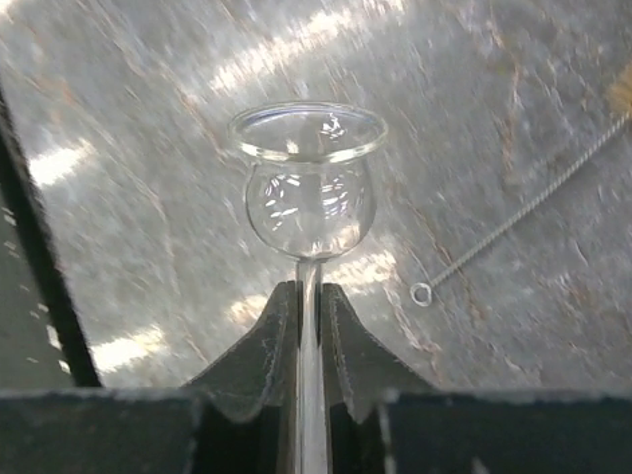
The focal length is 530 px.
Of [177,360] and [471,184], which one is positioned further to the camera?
[177,360]

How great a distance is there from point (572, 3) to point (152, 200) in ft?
0.690

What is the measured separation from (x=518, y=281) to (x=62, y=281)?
9.58 inches

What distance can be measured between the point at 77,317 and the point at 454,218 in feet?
0.709

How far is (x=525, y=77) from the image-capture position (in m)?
0.211

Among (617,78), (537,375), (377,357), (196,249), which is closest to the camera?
(377,357)

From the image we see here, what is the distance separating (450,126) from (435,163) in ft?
0.054

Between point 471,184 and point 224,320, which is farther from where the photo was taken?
point 224,320

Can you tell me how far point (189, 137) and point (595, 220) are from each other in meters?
0.187

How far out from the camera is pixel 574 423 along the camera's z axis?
0.109 feet

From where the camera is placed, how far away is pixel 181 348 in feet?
0.916

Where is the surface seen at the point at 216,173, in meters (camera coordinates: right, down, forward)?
(-0.049, -0.031, 0.258)

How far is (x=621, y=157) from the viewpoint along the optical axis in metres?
0.205

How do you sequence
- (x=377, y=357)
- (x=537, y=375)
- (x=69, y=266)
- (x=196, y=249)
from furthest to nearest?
(x=69, y=266) → (x=196, y=249) → (x=537, y=375) → (x=377, y=357)

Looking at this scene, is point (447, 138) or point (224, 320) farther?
point (224, 320)

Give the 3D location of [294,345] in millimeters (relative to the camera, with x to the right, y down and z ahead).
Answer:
(-4, 22, 108)

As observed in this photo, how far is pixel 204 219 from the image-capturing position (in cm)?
26.3

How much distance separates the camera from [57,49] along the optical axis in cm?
27.4

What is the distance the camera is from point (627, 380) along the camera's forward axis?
21.7 cm

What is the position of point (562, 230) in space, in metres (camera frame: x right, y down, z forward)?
(0.102, -0.003, 0.215)

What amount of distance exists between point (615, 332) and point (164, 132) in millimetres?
225

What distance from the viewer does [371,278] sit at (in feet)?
0.797

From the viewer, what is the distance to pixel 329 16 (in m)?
0.230
